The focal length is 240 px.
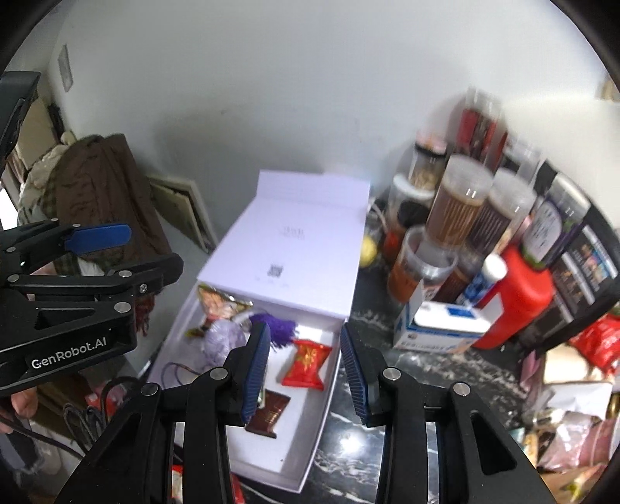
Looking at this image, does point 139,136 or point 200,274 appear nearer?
point 200,274

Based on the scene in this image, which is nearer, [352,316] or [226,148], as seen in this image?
[352,316]

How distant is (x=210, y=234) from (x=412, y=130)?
875 millimetres

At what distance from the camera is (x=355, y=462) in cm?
21.8

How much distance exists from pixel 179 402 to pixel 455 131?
1.526 feet

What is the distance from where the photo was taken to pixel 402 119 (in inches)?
13.20

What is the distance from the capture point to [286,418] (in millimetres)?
258

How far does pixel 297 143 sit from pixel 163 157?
618 millimetres

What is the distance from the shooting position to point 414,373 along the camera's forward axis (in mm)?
287

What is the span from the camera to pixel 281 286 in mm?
315

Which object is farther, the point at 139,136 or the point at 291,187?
the point at 139,136

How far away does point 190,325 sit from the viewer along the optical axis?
0.311 m

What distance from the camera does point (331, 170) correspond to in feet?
1.609

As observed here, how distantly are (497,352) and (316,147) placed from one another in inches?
20.86

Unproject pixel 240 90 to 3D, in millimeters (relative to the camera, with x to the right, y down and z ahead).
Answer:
(-148, -397, 426)

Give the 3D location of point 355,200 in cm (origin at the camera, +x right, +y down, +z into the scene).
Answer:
(9.3, -11.8, 42.5)

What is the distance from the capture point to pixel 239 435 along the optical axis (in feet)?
0.789
